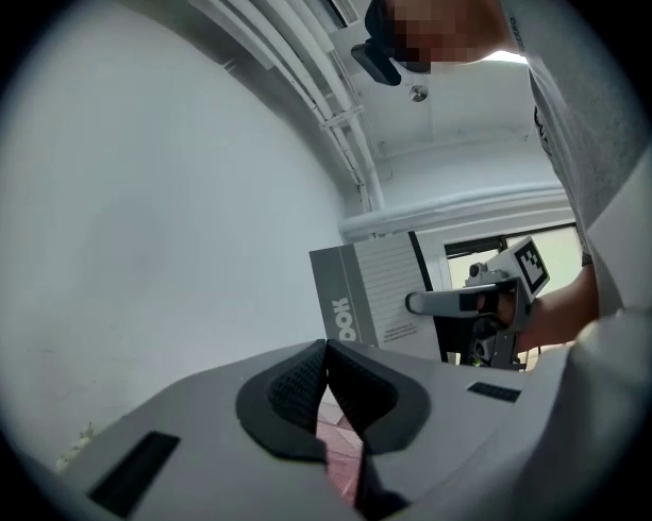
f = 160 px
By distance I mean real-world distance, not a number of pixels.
Tell me the distance between the spot at (366,178) and the spot at (445,316). Round it. 1.9 metres
How far back from the lens is the spot at (205,201)? Round it. 0.5 metres
Which object, the spot at (356,237) or the spot at (369,170), has more distance to the camera? the spot at (356,237)
State how much farther from the camera the spot at (397,175) is than the spot at (445,316). Round it. 1.5 metres
Tell me how far into the scene the spot at (228,137) sits, measured from the camera. Round it. 0.6 metres
What distance separates the spot at (366,178) from the camera? Round it. 1.7 metres
I want to know how far the spot at (397,175) is from the spot at (205,201). Round it. 1.9 metres
